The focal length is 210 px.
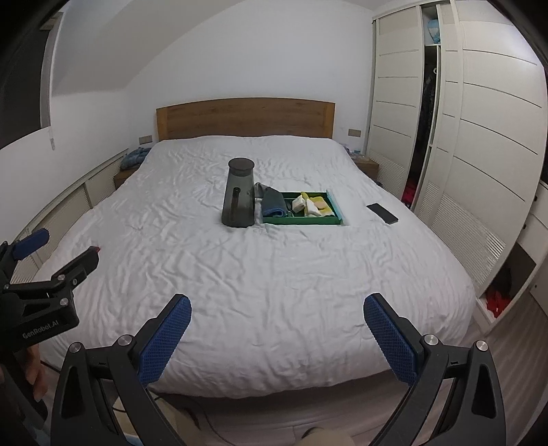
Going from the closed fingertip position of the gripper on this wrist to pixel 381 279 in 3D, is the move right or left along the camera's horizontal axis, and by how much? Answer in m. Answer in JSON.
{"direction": "right", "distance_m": 0.318}

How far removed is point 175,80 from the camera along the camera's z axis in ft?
5.471

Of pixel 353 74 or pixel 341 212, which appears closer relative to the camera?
pixel 341 212

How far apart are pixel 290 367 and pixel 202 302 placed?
27.2cm

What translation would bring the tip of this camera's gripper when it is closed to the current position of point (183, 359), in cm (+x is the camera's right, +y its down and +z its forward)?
(-22.2, 25.3, 27.2)

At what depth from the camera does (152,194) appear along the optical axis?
101.3 centimetres

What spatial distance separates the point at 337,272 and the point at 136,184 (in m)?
1.279

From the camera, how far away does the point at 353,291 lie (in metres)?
0.570

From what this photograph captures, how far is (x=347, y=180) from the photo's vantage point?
1284 millimetres

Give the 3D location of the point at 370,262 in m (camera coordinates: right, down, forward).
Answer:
(0.303, 0.095, 0.666)

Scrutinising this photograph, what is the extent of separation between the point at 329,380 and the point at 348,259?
0.382 m

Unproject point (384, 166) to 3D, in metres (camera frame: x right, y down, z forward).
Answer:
(1.131, -0.718, 2.029)

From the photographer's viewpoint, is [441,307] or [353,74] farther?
[353,74]

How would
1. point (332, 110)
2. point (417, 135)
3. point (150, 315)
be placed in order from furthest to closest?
1. point (332, 110)
2. point (417, 135)
3. point (150, 315)

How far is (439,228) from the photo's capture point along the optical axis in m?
1.385

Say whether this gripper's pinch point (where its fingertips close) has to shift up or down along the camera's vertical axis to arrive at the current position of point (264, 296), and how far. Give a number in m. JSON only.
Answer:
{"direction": "down", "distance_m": 0.125}

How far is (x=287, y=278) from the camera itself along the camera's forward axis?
0.593 meters

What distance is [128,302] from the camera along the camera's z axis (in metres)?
0.469

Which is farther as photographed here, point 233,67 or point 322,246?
point 233,67

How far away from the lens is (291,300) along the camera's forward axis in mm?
536

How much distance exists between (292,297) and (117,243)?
66.6 cm

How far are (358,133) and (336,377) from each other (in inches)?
99.26

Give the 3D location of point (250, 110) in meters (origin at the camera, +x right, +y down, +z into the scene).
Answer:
(-0.293, -1.266, 1.949)

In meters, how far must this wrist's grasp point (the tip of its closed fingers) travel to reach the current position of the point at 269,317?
0.400

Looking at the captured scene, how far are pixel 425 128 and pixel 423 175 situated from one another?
433 millimetres

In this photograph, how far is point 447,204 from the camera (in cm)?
129.3

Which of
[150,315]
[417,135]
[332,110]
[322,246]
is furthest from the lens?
[332,110]
